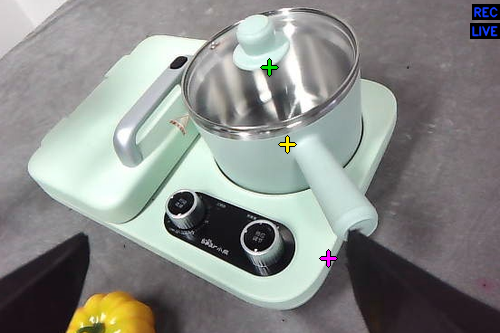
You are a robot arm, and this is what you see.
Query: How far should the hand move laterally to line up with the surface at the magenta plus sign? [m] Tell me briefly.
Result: My estimate is 0.087 m right.
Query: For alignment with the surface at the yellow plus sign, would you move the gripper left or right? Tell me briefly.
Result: Right, no doubt.
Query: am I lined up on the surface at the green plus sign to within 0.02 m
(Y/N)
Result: N
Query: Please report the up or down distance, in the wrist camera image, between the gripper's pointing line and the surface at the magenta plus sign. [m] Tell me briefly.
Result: Jog 0.127 m down.
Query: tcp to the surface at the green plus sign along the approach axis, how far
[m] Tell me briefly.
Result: 0.262 m from the fingertips.
